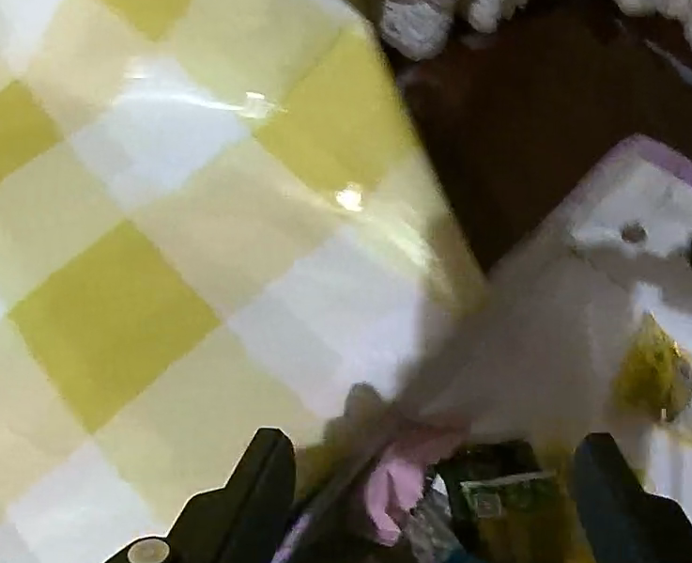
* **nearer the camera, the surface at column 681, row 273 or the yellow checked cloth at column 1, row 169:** yellow checked cloth at column 1, row 169
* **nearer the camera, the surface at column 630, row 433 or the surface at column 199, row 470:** surface at column 199, row 470
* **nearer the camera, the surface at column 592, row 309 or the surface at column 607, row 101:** surface at column 592, row 309
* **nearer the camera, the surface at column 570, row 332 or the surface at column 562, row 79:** surface at column 570, row 332
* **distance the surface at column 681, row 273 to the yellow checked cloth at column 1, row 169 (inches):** 15.1
